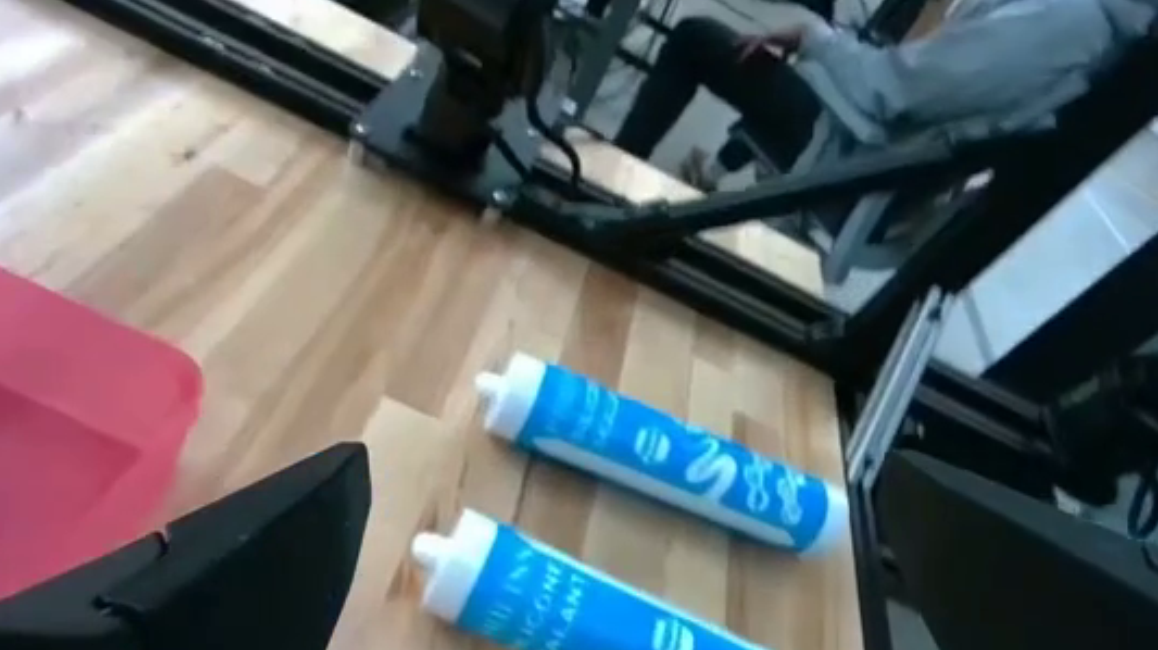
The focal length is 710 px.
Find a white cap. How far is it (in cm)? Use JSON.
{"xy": [452, 553], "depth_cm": 30.0}
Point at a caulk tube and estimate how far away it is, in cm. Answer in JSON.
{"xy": [511, 588], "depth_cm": 29.8}
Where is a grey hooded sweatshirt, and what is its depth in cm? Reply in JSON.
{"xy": [978, 81], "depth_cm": 124.6}
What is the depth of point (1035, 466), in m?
0.611
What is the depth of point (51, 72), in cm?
44.4
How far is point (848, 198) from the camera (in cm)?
48.9
